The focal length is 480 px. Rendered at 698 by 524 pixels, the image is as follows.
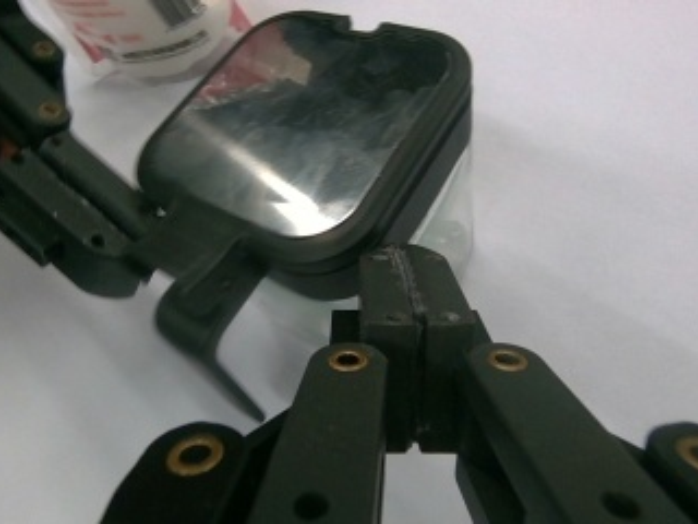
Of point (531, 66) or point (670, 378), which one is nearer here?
point (670, 378)

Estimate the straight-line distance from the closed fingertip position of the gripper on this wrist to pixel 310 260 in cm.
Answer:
2.2

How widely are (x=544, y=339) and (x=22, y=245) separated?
15.8 cm

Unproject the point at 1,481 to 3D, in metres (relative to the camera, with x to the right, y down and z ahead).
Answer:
(-0.137, 0.086, 0.189)

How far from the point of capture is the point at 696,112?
19.1cm

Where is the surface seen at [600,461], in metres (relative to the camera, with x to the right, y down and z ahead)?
(0.027, 0.022, 0.050)

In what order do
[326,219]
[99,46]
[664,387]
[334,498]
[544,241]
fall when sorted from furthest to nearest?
[99,46] > [544,241] > [664,387] > [326,219] > [334,498]

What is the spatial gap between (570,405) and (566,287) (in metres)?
0.120

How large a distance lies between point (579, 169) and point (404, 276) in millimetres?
138

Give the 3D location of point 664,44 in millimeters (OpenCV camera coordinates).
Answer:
(146, -100, 213)

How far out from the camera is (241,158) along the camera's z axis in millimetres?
101

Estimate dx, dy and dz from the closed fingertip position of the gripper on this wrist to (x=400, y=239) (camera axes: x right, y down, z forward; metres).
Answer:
(0.000, -0.011, -0.007)

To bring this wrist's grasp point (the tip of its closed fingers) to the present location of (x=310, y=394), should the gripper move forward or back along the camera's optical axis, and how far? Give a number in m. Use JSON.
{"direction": "back", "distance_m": 0.049}

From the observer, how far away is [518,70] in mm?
228

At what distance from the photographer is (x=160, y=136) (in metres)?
0.126

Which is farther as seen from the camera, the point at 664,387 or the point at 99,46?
the point at 99,46

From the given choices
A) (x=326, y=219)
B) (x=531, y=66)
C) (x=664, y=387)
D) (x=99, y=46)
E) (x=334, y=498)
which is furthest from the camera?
(x=99, y=46)

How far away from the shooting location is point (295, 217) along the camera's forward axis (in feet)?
0.355

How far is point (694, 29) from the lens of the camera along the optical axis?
213 millimetres

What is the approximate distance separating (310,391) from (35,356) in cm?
20.4

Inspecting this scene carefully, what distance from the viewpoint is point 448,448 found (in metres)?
0.079

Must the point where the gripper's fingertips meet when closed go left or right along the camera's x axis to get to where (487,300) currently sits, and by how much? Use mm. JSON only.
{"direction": "right", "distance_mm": 39}

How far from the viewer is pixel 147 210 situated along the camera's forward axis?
0.126 m

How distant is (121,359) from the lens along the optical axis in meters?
0.202

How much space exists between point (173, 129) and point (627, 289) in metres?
0.155

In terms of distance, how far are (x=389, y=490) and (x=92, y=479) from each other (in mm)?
113

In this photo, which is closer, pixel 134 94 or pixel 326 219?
pixel 326 219
